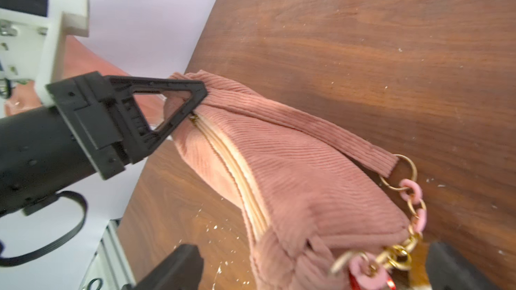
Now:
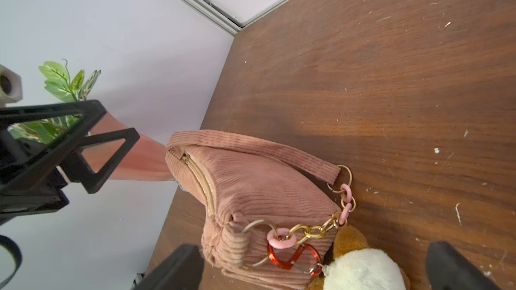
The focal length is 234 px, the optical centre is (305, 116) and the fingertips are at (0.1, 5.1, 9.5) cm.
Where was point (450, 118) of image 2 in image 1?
out of view
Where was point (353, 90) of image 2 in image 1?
[411, 53]
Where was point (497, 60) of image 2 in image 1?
out of view
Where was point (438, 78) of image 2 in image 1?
out of view
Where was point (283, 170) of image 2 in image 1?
[322, 151]
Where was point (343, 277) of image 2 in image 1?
out of view
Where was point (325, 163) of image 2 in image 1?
[376, 149]
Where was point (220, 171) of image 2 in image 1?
[248, 145]
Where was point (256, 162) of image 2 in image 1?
[287, 135]
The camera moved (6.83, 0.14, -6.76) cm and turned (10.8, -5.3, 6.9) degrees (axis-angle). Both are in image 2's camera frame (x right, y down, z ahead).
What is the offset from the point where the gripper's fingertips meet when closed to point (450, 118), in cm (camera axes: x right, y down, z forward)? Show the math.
Match in image 1: out of view, so can't triangulate
Depth by eye: about 21.8 cm
Right of the camera = (x - centre x) * depth / focal length = (450 - 305) * 21.8 / 234 = 13.5 cm
Down from the camera = (y - centre y) * depth / focal length = (118 - 116) * 21.8 / 234 = 0.2 cm
Offset = (right, down, depth) - fingertips = (13.5, 0.2, 21.8) - (0.1, 5.1, 9.5) = (13.4, -4.9, 12.3) cm
Between the fingers? no
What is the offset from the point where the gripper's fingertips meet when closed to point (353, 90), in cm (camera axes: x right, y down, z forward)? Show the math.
Match in image 1: (411, 53)
Lens distortion: small
Without the rotation = (411, 53) rotated by (-10.8, 5.3, -6.9) degrees = (428, 83)
Disparity in x = 428 - 353 = 75 px
Pixels from centre = 428 - 305 = 123 px
Depth = (focal length * move right - pixels from centre * move ahead) / disparity = (234 * 6.83 - 123 * (-6.76)) / 75 = (1598.22 - (-831.48)) / 75 = 2429.7 / 75 = 32.4 cm
Right of the camera: about 6.7 cm
Down from the camera: about -3.3 cm
Offset = (right, down, depth) - fingertips = (6.7, -3.3, 32.4) - (0.1, 5.1, 9.5) = (6.6, -8.4, 22.9) cm
Between the fingers? no
